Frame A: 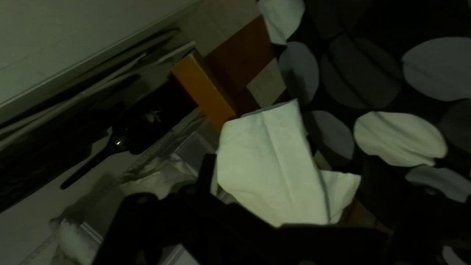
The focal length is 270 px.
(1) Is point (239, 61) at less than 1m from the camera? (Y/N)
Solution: Y
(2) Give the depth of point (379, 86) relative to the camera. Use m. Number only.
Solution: 0.347
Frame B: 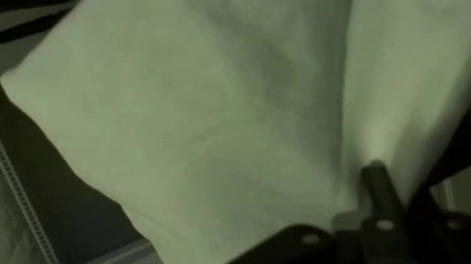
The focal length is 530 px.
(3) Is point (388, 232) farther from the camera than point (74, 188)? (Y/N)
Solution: N
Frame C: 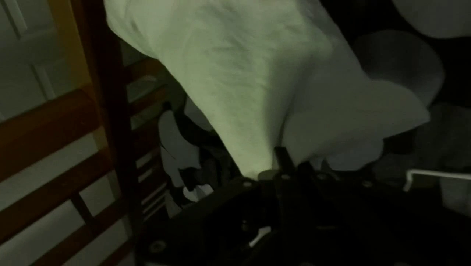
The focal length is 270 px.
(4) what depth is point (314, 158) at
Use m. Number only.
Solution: 0.149
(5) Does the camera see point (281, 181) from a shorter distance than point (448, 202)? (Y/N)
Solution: Y
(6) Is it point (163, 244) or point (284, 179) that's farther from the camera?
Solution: point (284, 179)
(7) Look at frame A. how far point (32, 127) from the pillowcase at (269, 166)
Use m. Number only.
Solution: 1.356
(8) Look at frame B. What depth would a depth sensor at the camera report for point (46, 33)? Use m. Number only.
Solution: 1.614
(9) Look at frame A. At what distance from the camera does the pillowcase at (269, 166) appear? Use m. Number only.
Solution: 0.383
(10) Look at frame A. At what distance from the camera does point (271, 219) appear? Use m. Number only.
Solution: 0.441
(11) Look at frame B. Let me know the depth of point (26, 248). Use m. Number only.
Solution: 1.256
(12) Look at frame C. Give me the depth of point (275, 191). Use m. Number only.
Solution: 0.114
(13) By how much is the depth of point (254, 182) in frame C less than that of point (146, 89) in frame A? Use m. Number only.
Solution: 1.798
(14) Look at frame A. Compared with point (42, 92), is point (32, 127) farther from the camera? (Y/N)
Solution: Y
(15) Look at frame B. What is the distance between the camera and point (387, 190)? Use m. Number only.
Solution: 0.142
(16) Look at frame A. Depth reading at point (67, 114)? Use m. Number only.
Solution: 1.326
